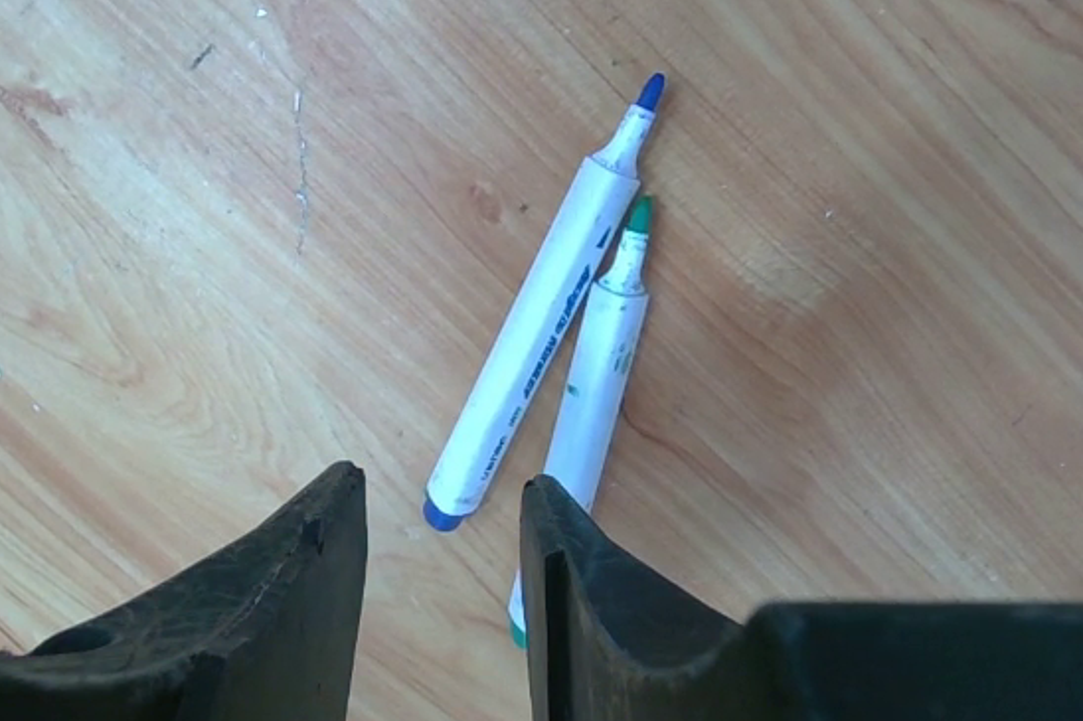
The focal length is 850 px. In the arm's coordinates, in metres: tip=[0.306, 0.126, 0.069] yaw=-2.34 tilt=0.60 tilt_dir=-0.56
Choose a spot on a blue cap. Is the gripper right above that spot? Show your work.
Blue cap: pixel (443, 524)
Going straight down, the gripper lands at: (479, 407)
Offset right in the picture ≈ -0.009 m
Offset up in the picture ≈ -0.030 m
Picture right, in the arm's axes = (cos(yaw), sin(yaw)) = (cos(-2.34), sin(-2.34)) = (-0.696, -0.718)
Picture up, in the arm's axes = (-sin(yaw), cos(yaw)) = (0.718, -0.696)
Move = offset right * picture right + offset up * picture up = -0.009 * (-0.696, -0.718) + (-0.030) * (0.718, -0.696) = (-0.015, 0.027) m
Target = tip + move = (0.306, 0.126) + (-0.015, 0.027) = (0.291, 0.153) m
Distance to move = sqrt((-0.015)^2 + 0.027^2) = 0.031 m
Lined up (within 0.02 m)? 0.031 >= 0.02, so no
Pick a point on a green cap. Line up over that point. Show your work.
Green cap: pixel (637, 224)
Going straight down, the gripper lands at: (479, 407)
Offset right in the picture ≈ 0.033 m
Offset up in the picture ≈ 0.042 m
Picture right, in the arm's axes = (cos(yaw), sin(yaw)) = (cos(-2.34), sin(-2.34)) = (-0.696, -0.718)
Picture up, in the arm's axes = (-sin(yaw), cos(yaw)) = (0.718, -0.696)
Move = offset right * picture right + offset up * picture up = 0.033 * (-0.696, -0.718) + 0.042 * (0.718, -0.696) = (0.007, -0.053) m
Target = tip + move = (0.306, 0.126) + (0.007, -0.053) = (0.313, 0.073) m
Distance to move = sqrt(0.007^2 + (-0.053)^2) = 0.053 m
Lined up before moving (within 0.02 m)? 0.053 >= 0.02, so no
